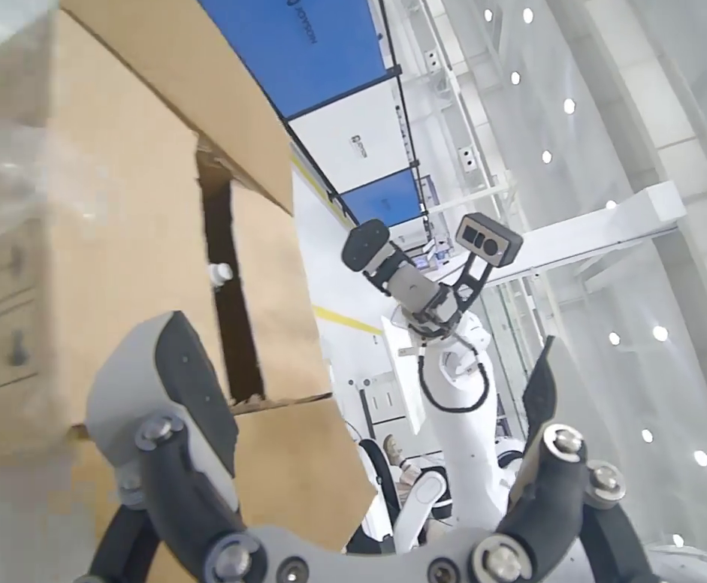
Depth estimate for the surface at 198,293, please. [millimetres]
250 mm

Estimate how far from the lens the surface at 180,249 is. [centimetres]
25 cm

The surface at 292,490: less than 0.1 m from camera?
no

